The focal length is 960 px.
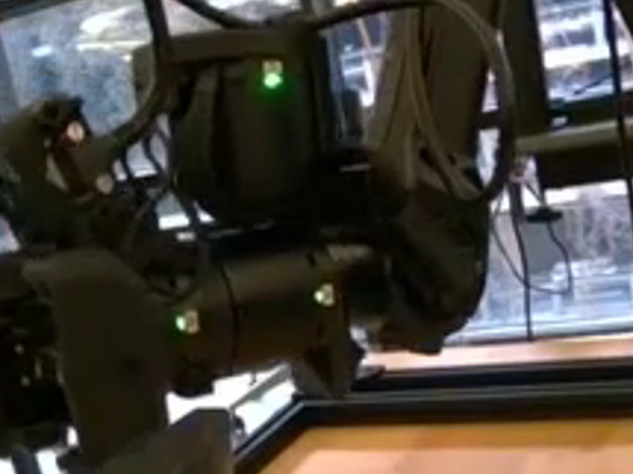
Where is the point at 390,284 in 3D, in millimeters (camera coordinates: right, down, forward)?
(30, 20, 392)

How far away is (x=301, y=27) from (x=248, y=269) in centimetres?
9.3

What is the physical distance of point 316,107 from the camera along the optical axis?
372 millimetres

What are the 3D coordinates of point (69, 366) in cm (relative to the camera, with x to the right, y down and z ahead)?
(-6.7, 3.5, 25.9)

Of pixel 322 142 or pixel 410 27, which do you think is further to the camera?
pixel 410 27

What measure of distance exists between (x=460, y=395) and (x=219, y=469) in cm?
63.0

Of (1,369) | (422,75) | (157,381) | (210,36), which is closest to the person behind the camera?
(157,381)

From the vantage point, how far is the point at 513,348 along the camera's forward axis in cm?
79.0

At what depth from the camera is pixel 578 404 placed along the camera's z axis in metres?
0.662

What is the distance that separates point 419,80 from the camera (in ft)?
1.342

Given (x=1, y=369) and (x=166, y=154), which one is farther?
(x=166, y=154)

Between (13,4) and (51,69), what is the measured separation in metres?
0.299

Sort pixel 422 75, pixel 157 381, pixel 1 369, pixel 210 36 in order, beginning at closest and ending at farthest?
pixel 157 381, pixel 1 369, pixel 210 36, pixel 422 75

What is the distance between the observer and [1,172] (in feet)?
1.064

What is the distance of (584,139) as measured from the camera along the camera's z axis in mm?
1120

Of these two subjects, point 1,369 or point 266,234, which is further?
point 266,234

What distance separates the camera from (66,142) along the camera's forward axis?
12.71 inches

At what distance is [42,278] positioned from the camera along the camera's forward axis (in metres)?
0.266

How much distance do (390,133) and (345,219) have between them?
0.140 feet

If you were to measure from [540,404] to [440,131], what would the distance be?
331 millimetres

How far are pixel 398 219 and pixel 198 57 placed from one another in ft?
0.326

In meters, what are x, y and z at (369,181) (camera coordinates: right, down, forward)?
(0.022, -0.022, 0.387)

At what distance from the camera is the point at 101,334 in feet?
0.860
